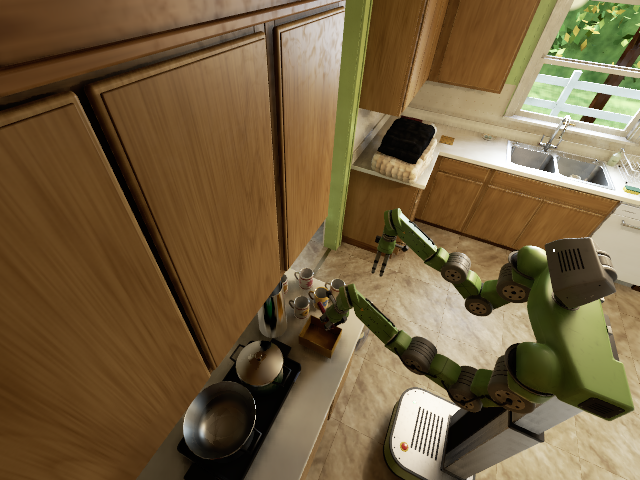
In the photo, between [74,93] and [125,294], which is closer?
[74,93]

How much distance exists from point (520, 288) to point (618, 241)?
2.44 m

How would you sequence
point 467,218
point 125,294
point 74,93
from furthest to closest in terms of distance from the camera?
point 467,218
point 125,294
point 74,93

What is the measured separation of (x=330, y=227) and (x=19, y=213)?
2633mm

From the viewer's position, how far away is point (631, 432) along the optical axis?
2.03 metres

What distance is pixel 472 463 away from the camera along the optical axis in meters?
1.43

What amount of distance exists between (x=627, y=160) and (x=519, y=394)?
9.577 ft

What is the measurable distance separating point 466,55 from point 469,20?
0.776 ft

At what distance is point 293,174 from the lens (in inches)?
33.95

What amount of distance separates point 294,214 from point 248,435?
0.71m

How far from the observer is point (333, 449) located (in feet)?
6.18

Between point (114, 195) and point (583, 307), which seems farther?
point (583, 307)

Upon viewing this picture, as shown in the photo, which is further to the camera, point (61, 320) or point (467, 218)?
point (467, 218)

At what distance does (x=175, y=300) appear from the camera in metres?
0.60

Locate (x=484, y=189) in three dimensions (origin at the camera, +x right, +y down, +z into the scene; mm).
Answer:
(1522, -467, 2875)

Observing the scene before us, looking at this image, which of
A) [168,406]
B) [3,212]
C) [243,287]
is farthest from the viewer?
[243,287]

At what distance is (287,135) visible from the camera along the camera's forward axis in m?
0.76

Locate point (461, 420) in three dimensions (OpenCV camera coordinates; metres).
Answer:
(0.733, 0.935, 1.610)

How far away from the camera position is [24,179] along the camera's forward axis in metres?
0.30

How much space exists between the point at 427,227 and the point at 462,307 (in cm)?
102.7

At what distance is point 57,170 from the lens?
32.7 cm

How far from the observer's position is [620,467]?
6.196 feet

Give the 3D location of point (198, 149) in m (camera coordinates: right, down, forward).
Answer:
(-0.196, -0.146, 0.502)
